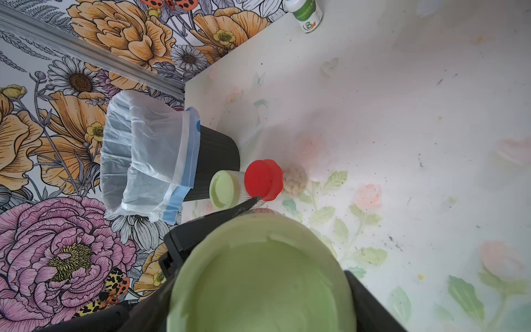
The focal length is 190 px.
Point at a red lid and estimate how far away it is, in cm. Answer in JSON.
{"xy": [264, 183], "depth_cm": 31.7}
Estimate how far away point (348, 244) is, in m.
0.347
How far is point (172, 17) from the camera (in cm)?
48.7
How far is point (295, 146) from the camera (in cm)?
42.6
